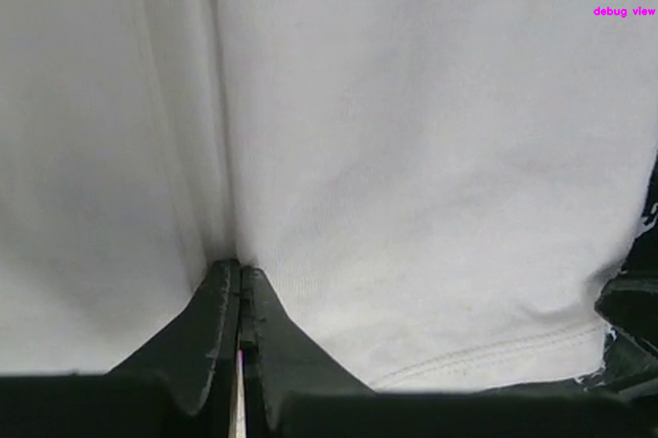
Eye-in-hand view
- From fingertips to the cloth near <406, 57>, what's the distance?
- around 0.064 metres
